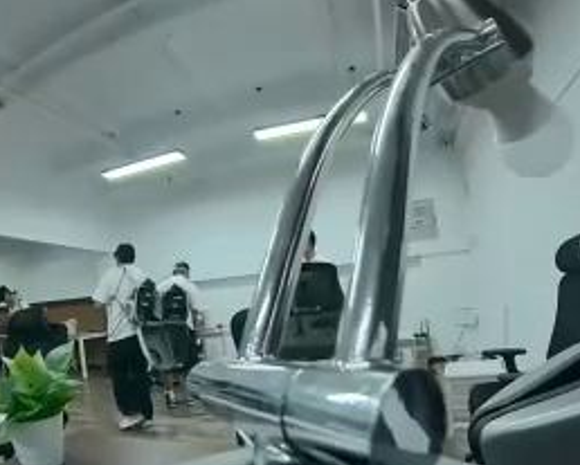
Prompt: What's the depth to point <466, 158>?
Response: I'd say 4108 mm.

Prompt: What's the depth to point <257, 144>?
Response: I'd say 4877 mm.

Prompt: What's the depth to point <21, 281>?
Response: I'd say 4908 mm.

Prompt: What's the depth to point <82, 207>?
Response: I'd say 4912 mm.

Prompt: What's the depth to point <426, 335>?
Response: I'd say 4166 mm.

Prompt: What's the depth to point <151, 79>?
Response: I'd say 3430 mm.

